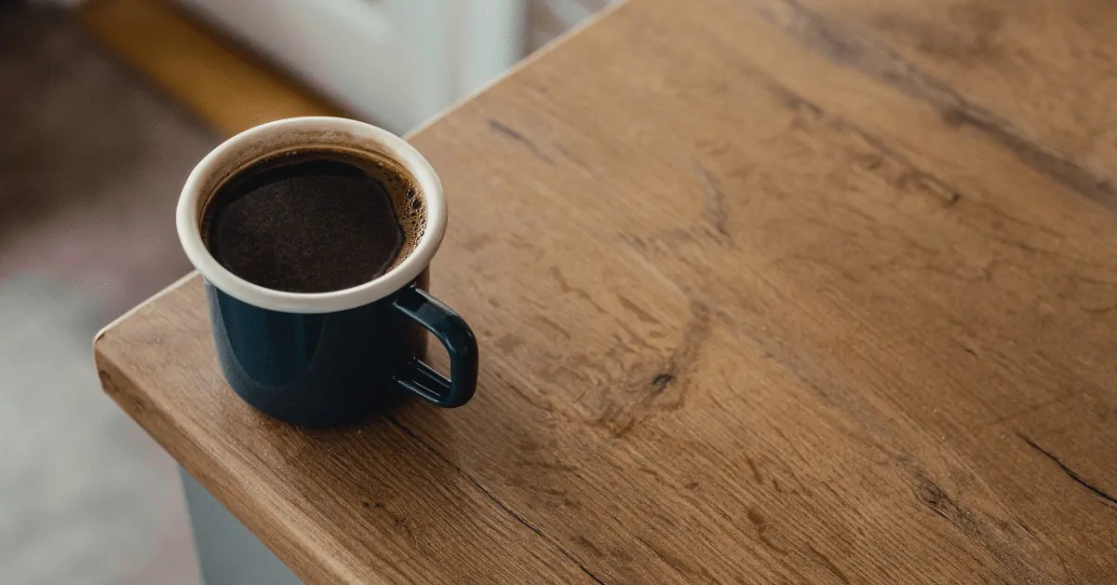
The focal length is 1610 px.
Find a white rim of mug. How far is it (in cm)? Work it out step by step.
Pixel: (352, 141)
Edge pixels: (175, 217), (443, 208)
Span in pixels = sqrt((443 - 175)**2 + (217 - 208)**2) = 268 px
Actual span ~ 8.9 cm
Depth = focal length * actual span / span in pixels = 1610 * 8.9 / 268 = 53.5 cm
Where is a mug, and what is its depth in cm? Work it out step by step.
Pixel: (328, 326)
Edge pixels: (234, 138), (387, 400)
Span in pixels = sqrt((387 - 234)**2 + (400 - 138)**2) = 303 px
Actual span ~ 10.2 cm
Depth = focal length * actual span / span in pixels = 1610 * 10.2 / 303 = 54.2 cm
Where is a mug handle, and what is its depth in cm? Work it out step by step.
Pixel: (453, 348)
Edge pixels: (421, 290), (454, 406)
Span in pixels = sqrt((454 - 421)**2 + (406 - 290)**2) = 121 px
Actual span ~ 4.0 cm
Depth = focal length * actual span / span in pixels = 1610 * 4.0 / 121 = 53.2 cm
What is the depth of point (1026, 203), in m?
0.677
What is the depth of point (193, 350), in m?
0.583
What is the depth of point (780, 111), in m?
0.705
